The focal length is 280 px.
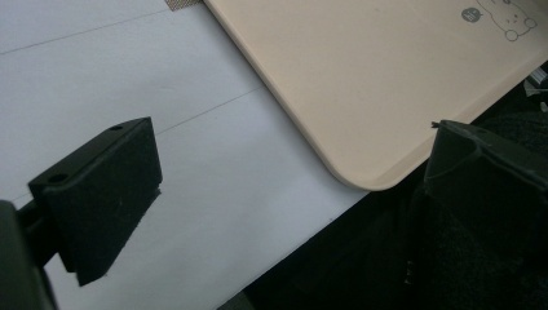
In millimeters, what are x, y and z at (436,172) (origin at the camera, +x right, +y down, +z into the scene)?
(49, 5, 84)

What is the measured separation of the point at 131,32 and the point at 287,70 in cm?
11.6

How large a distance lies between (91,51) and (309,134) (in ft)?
0.517

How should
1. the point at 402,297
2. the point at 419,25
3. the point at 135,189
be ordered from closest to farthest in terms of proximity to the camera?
the point at 135,189, the point at 402,297, the point at 419,25

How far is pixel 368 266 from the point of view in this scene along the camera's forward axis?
0.802 feet

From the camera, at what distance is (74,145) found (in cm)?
16.2

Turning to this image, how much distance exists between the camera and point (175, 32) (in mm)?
209

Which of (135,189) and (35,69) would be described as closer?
(135,189)

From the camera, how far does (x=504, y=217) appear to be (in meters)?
0.062

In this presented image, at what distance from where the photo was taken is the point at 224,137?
186mm

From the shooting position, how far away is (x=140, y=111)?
17.9 cm

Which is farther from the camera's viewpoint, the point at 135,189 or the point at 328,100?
the point at 328,100

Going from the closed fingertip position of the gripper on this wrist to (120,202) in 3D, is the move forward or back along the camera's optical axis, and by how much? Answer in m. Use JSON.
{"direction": "back", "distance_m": 0.035}

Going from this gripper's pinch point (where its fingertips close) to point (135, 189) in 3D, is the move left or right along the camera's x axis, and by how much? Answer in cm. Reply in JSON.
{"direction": "left", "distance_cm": 4.3}

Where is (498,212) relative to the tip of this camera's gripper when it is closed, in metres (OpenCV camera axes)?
(0.046, 0.018, -0.044)

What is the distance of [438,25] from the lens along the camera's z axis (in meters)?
0.284

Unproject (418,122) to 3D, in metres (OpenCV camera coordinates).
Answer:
(0.118, -0.027, 0.228)

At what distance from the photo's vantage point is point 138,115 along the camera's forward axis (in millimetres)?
178

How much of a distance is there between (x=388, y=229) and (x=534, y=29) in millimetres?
296

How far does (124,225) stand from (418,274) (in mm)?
245

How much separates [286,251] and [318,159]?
66mm

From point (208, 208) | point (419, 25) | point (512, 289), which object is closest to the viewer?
point (208, 208)

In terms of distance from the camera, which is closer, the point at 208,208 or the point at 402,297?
the point at 208,208

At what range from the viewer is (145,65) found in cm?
19.3

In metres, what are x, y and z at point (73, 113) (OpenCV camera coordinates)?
(-0.122, -0.026, 0.168)

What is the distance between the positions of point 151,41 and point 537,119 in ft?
1.087

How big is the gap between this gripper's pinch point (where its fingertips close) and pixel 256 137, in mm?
86
